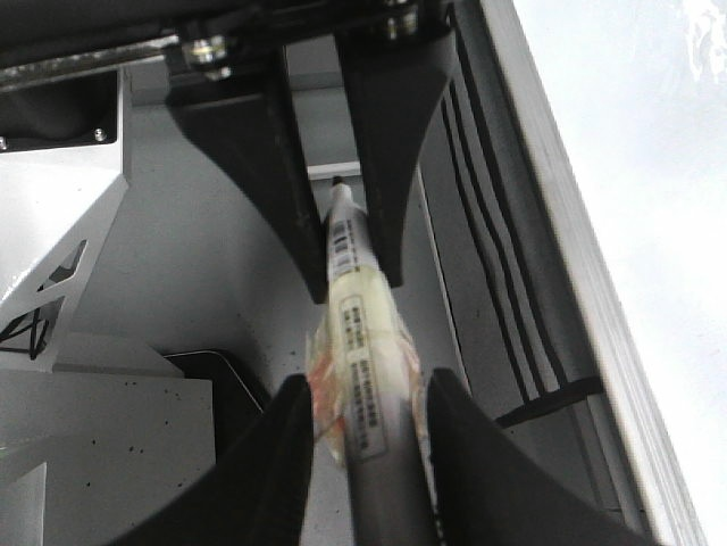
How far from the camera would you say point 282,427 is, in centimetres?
8.9 cm
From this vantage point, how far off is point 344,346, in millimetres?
123 mm
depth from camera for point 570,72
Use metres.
0.319 m
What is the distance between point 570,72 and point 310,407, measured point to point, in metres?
0.285 m
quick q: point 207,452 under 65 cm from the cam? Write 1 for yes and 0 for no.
0
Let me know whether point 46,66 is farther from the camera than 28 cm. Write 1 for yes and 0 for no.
0
